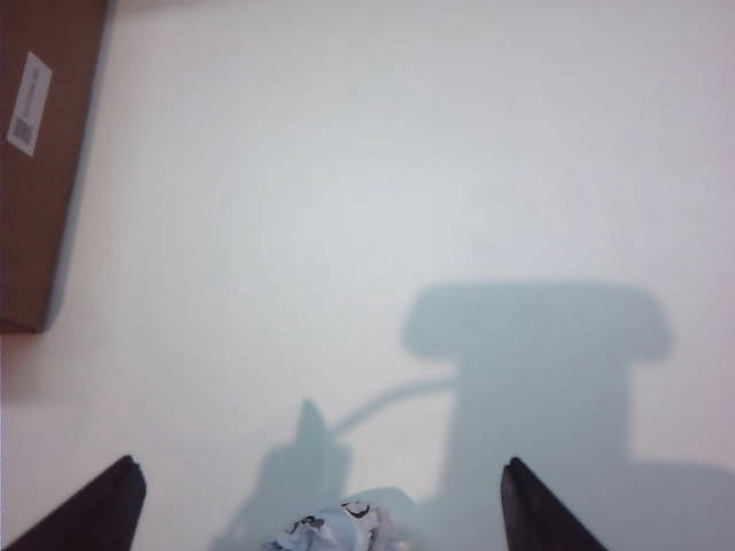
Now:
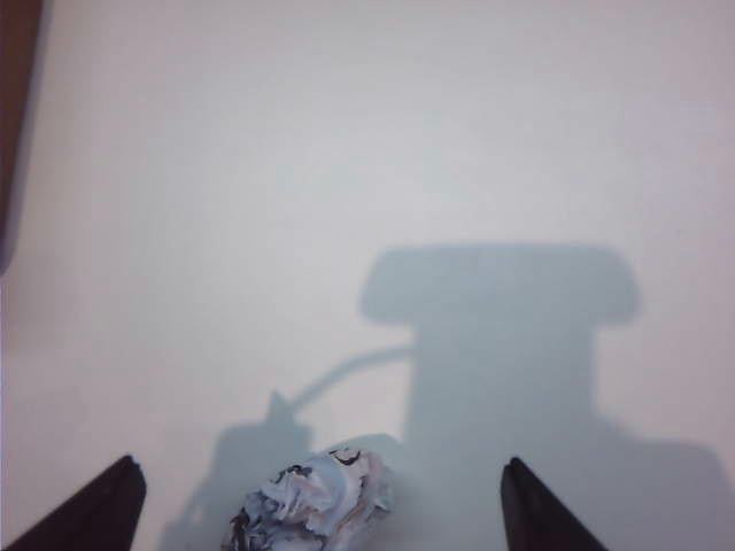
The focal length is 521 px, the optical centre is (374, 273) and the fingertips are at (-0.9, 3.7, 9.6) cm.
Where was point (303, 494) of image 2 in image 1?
[315, 545]
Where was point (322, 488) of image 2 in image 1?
[332, 540]
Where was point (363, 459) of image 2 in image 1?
[372, 513]
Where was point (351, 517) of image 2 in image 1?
out of view
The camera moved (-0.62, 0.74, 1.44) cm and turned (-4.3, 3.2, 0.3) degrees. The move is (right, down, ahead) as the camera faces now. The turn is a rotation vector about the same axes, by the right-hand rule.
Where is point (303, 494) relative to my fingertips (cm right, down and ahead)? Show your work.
Same point in image 1: (315, 545)
Lens distortion: small
With the camera's turn undone = (315, 545) rotated by (4.3, -3.2, -0.3) degrees = (289, 499)
Parallax in x = 289 - 303 = -14 px
Pixels from centre = 289 - 374 = -85 px
Depth = (focal length * move right - pixels from centre * move ahead) / parallax = (521 * (-0.62) - (-85) * 1.44) / (-14) = (-323.02 - (-122.4)) / (-14) = -200.62 / (-14) = 14.3 cm
Right of the camera = (x - centre x) * depth / focal length = (303 - 374) * 14.3 / 521 = -1.9 cm
Down from the camera = (y - centre y) * depth / focal length = (494 - 273) * 14.3 / 521 = 6.1 cm
Offset = (right, down, depth) - fingertips = (-1.9, 6.1, 14.3) - (-0.9, 3.7, 9.6) = (-1.0, 2.4, 4.7) cm
Between the fingers? no
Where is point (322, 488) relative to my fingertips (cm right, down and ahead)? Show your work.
Same point in image 1: (332, 540)
Lens distortion: small
With the camera's turn undone = (332, 540) rotated by (4.3, -3.2, -0.3) degrees = (306, 494)
Parallax in x = 306 - 322 = -16 px
Pixels from centre = 306 - 374 = -68 px
Depth = (focal length * move right - pixels from centre * move ahead) / parallax = (521 * (-0.62) - (-68) * 1.44) / (-16) = (-323.02 - (-97.92)) / (-16) = -225.1 / (-16) = 14.1 cm
Right of the camera = (x - centre x) * depth / focal length = (322 - 374) * 14.1 / 521 = -1.4 cm
Down from the camera = (y - centre y) * depth / focal length = (488 - 273) * 14.1 / 521 = 5.8 cm
Offset = (right, down, depth) - fingertips = (-1.4, 5.8, 14.1) - (-0.9, 3.7, 9.6) = (-0.5, 2.1, 4.5) cm
Between the fingers? no
